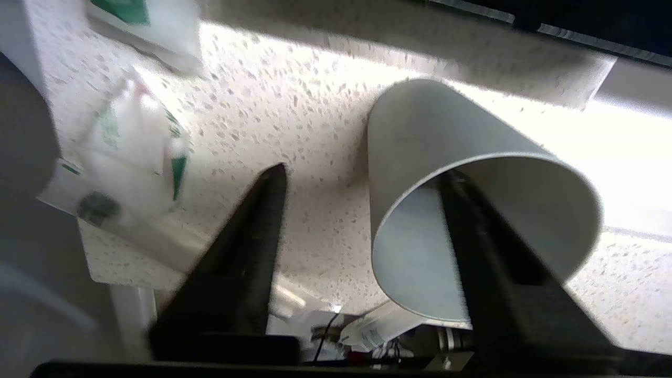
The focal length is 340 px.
Q: Point (570, 138) is how far from the camera?
A: 0.224m.
Q: Is it more than 0.3m from the camera to the sachets seen at (132, 153)?
A: No.
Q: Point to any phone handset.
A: Not found.
